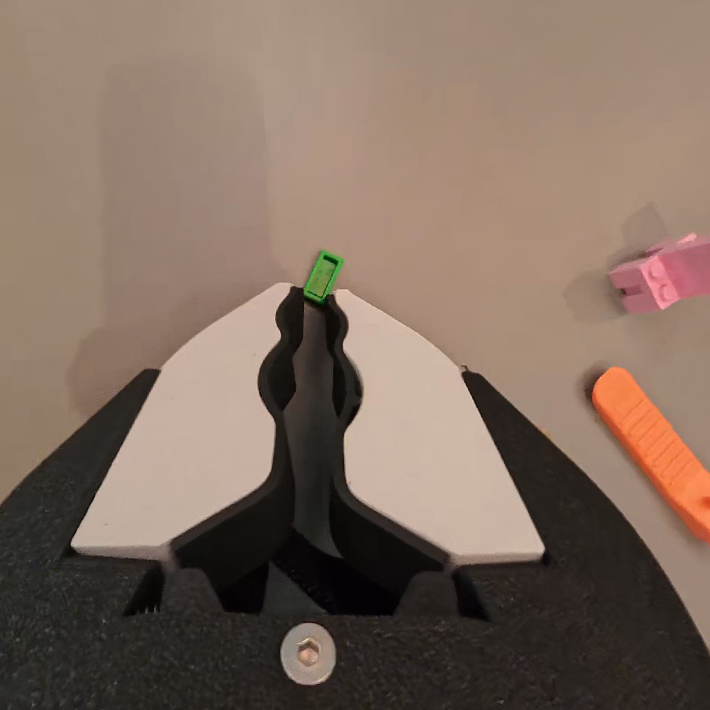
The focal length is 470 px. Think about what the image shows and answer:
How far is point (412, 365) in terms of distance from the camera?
98 millimetres

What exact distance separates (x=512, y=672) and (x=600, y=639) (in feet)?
0.047

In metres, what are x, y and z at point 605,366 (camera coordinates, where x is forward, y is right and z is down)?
(0.172, 0.085, 0.003)

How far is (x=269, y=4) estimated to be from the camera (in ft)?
0.460

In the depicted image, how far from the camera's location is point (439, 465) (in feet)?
0.256

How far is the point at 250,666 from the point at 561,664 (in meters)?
0.032

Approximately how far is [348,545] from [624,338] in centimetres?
14.0

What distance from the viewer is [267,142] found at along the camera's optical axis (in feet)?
0.463

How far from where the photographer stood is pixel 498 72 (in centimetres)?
16.0

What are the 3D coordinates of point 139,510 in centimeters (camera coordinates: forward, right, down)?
(6.7, -3.1, 2.2)

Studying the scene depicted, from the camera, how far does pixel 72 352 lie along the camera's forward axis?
0.129 metres

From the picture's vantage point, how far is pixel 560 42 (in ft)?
0.542

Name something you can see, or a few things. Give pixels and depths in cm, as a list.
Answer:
- grey table (116, 10): 12.9 cm
- pink Lego build (706, 265): 14.9 cm
- orange brick separator (669, 459): 17.0 cm
- small bright green Lego tile (323, 276): 14.5 cm

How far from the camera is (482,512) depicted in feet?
0.235

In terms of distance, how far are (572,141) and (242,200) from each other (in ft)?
0.381
